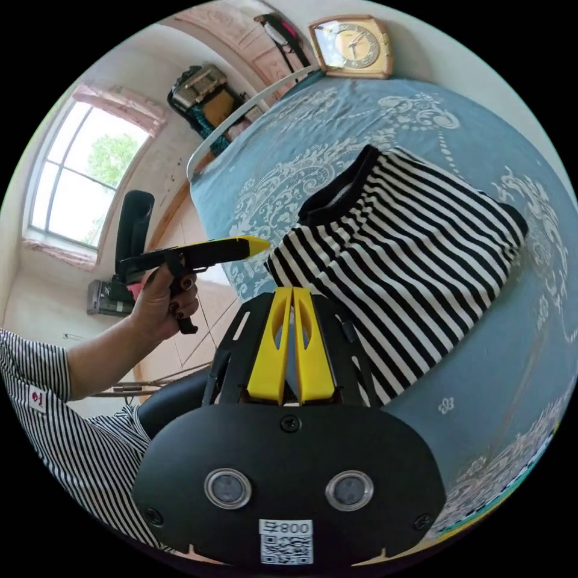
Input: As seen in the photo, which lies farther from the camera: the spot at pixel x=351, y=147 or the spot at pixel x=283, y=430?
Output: the spot at pixel x=351, y=147
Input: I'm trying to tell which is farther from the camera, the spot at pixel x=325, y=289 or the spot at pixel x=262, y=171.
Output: the spot at pixel x=262, y=171
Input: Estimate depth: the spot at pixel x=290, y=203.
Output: 33.3cm
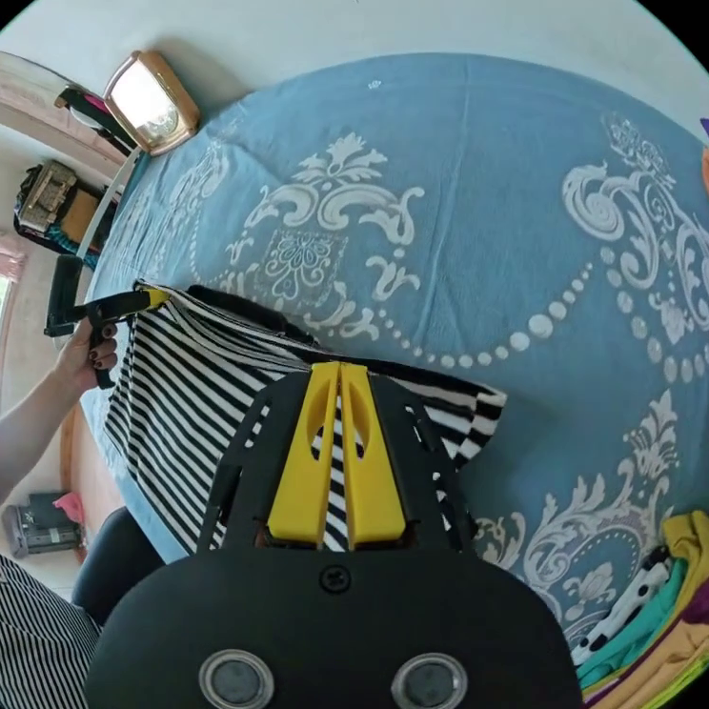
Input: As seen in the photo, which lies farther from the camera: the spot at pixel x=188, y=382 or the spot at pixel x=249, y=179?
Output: the spot at pixel x=249, y=179
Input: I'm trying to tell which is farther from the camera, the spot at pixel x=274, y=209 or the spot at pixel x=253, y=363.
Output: the spot at pixel x=274, y=209
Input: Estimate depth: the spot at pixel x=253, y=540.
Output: 5.1cm
